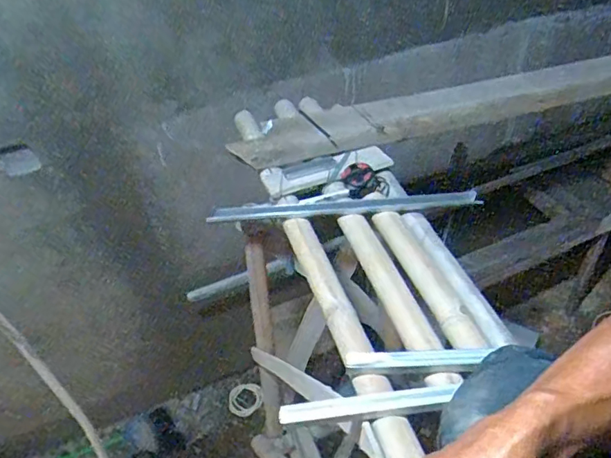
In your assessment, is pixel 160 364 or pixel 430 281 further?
pixel 160 364

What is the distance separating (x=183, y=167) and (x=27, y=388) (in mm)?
1220

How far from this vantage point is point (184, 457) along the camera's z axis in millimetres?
2371

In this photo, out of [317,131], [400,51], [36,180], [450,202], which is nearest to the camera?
[450,202]

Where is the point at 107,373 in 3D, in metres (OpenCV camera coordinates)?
(-0.866, 0.639, 2.309)

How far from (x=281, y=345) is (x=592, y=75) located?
1.578m

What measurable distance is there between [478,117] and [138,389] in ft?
6.370

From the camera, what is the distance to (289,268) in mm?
1316

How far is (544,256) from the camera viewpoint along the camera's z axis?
2221 millimetres

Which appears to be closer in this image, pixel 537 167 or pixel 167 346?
pixel 537 167

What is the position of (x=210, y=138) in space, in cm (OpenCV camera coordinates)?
(-33.4, -32.2, 185.7)

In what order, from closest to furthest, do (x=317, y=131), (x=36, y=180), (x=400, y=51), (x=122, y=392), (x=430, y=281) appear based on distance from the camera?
(x=430, y=281) < (x=317, y=131) < (x=400, y=51) < (x=36, y=180) < (x=122, y=392)

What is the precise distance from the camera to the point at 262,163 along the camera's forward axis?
1169 mm

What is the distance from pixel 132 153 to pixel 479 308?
4.474 ft

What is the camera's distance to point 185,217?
2.008m

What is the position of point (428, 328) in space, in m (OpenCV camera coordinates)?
(0.203, 0.164, 0.810)

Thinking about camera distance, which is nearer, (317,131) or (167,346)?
(317,131)

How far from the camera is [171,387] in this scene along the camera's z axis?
7.983 ft

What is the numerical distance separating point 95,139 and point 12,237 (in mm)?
500

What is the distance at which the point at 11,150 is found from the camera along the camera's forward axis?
167.0cm

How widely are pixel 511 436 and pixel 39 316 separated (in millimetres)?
2187

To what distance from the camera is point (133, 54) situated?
1.601m

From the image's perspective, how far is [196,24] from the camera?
156.3 centimetres
